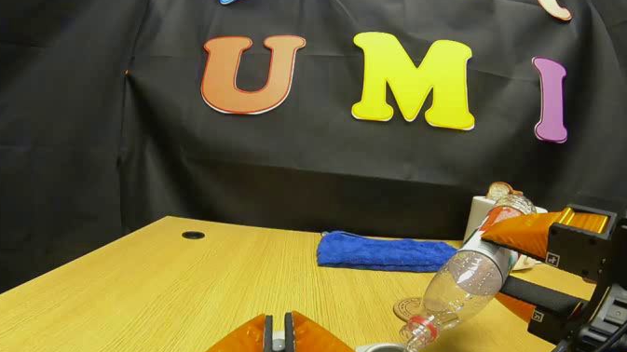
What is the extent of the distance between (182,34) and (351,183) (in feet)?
2.547

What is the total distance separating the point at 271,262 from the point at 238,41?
0.754 meters

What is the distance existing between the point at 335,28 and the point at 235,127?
0.464m

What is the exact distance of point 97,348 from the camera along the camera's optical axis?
0.188 m

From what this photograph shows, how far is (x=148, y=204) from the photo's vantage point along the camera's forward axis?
844 millimetres

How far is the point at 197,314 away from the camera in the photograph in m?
0.312

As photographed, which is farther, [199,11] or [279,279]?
[199,11]

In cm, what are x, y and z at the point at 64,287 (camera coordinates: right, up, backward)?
(-34.7, -17.3, -28.0)

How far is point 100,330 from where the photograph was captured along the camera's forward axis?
221mm

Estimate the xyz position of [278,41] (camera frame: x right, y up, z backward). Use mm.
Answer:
(-98, 475, -832)

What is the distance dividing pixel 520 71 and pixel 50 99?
4.463 ft

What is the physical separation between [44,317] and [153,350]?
155 millimetres

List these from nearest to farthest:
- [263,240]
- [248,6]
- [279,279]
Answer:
[279,279]
[263,240]
[248,6]

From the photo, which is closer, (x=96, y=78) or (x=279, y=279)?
(x=279, y=279)

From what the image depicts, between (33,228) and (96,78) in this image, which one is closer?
(33,228)

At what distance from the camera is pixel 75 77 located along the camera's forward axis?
61.4 cm

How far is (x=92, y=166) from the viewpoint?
71.2 cm

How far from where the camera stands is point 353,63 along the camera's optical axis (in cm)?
79.5

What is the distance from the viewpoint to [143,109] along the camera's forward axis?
0.824 meters

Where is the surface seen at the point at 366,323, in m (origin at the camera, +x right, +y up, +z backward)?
(0.074, -0.215, -0.339)

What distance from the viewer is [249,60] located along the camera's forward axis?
0.832 metres

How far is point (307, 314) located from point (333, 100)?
0.628m

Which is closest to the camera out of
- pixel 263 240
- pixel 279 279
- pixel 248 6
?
pixel 279 279
